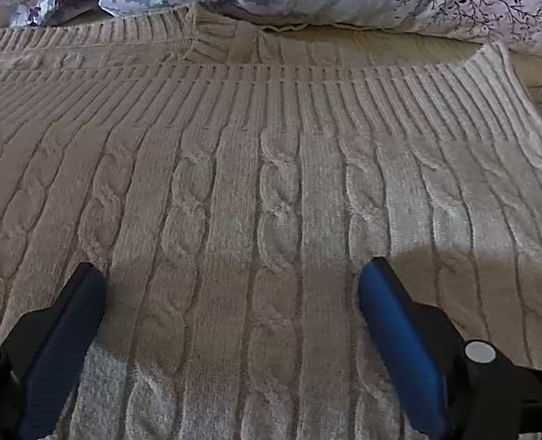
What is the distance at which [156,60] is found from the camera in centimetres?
20.2

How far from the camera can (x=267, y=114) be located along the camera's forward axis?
0.166 meters

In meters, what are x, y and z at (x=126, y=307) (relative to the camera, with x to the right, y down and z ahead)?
(-0.038, 0.024, 0.110)

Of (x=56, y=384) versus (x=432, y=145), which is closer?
(x=56, y=384)

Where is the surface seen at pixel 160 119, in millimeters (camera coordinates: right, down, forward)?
(-43, -39, 161)

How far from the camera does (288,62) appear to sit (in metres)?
0.202

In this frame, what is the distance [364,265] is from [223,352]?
0.141ft

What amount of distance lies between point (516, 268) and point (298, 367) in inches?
2.92

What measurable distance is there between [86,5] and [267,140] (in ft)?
0.597

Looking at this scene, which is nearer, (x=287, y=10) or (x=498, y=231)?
(x=498, y=231)

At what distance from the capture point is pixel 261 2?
0.207 meters

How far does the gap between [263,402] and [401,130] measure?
0.112m

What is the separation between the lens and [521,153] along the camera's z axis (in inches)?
5.93

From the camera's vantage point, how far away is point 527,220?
13.0 centimetres

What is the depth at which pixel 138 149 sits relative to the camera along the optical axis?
5.76 inches

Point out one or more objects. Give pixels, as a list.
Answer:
- beige cable-knit sweater (234, 208)

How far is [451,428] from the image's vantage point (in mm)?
65

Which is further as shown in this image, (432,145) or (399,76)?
(399,76)
